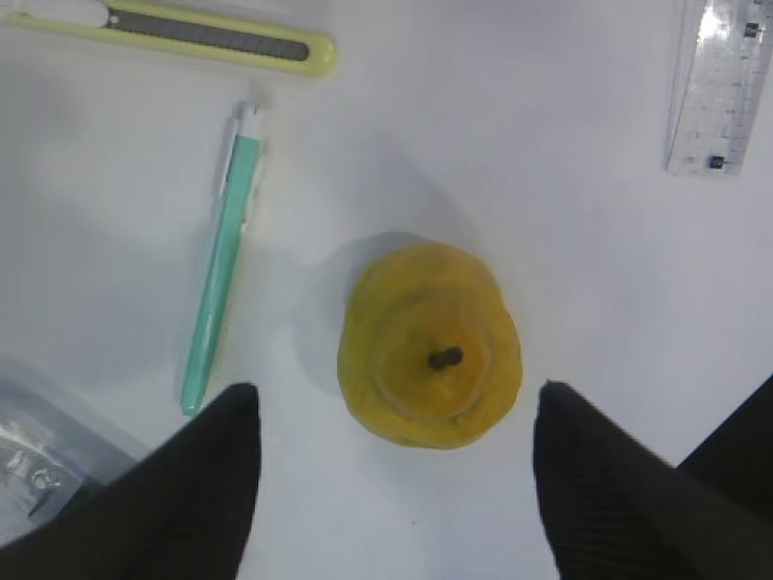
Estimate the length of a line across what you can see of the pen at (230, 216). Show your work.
True size ≈ 12.4 cm
Edge pixels: (190, 414), (253, 106)
Apparent size = sqrt((253 - 190)^2 + (414 - 106)^2) = 314 px
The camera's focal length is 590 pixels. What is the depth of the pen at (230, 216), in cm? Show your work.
Depth = focal length * true size / apparent size = 590 * 12.4 / 314 = 23.3 cm
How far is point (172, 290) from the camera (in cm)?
24.0
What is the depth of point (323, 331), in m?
0.25
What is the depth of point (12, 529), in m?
0.26
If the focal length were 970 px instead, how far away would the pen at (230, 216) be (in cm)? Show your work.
Depth = focal length * true size / apparent size = 970 * 12.4 / 314 = 38.3 cm
